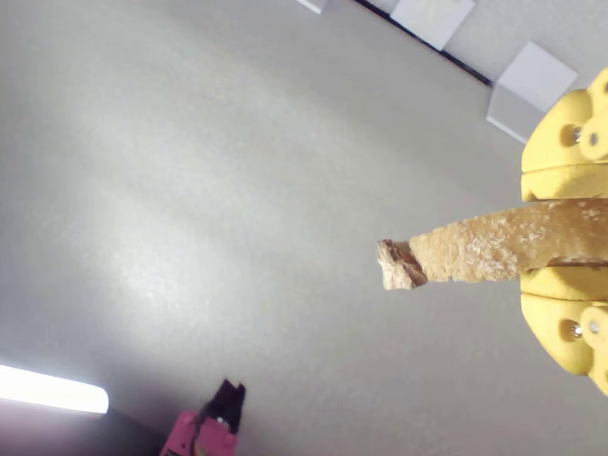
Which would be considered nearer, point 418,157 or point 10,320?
point 10,320

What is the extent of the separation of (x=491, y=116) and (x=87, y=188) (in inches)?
18.52

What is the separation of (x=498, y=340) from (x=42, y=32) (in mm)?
613

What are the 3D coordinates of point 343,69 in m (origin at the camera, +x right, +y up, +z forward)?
(0.046, 0.186, 0.561)

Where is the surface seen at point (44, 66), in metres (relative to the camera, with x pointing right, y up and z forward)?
(-0.280, 0.175, 0.493)

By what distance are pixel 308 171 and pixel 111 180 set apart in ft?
0.71

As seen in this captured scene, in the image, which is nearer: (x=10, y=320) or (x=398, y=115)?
(x=10, y=320)

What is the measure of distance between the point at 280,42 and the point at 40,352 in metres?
0.43

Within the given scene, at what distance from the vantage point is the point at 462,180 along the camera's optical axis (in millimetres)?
567

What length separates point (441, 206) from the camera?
560 millimetres

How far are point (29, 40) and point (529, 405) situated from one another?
69.3cm

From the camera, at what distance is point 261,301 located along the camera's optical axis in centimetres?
51.6

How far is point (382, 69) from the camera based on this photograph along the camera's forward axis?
22.52 inches

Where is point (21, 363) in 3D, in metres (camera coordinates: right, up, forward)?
(-0.287, -0.138, 0.459)

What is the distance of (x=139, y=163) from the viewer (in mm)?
503

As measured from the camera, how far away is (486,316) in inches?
21.93

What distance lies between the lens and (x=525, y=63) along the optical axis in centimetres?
58.5

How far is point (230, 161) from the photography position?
1.706 ft

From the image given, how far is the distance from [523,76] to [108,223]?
20.21 inches

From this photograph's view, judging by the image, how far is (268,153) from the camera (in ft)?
1.73
